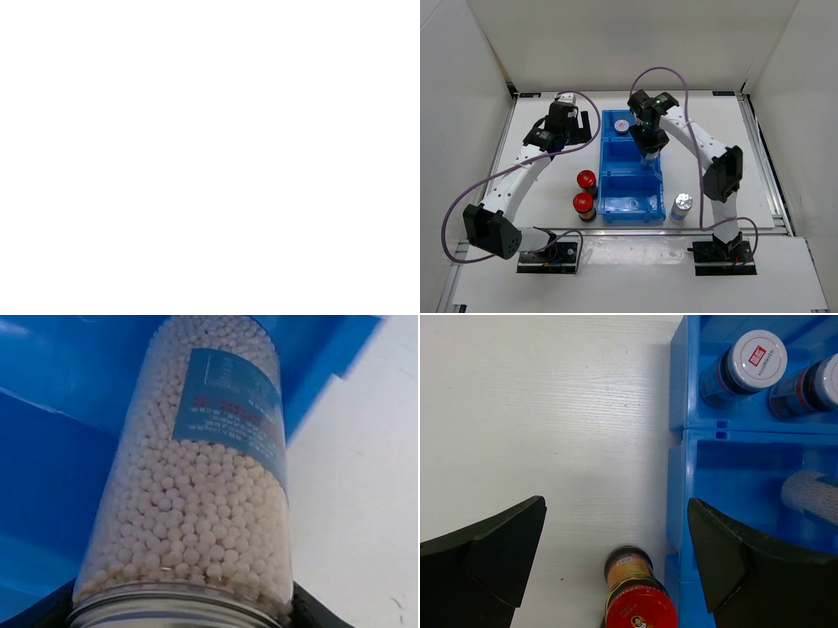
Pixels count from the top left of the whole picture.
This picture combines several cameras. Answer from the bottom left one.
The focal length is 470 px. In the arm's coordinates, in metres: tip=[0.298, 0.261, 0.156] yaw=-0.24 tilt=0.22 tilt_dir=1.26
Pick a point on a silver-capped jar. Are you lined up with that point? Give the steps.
Silver-capped jar: pixel (199, 480)
Spot straight below the gripper: (184, 587)
Offset right in the image ≈ 0.005 m
Offset up in the image ≈ 0.039 m
Image right, in the arm's axes = (cos(yaw), sin(yaw)) = (cos(-0.24), sin(-0.24)) = (0.971, -0.238)
Image up, in the arm's axes = (-sin(yaw), cos(yaw)) = (0.238, 0.971)
Move = offset right · image right + offset up · image up = 0.005 · (0.971, -0.238) + 0.039 · (0.238, 0.971) = (0.014, 0.037) m
Goal = tip + move = (0.298, 0.261) + (0.014, 0.037) = (0.312, 0.298) m
Length of the move = √(0.014² + 0.037²) = 0.040 m
Lined up (within 0.02 m)? 0.040 ≥ 0.02, so no
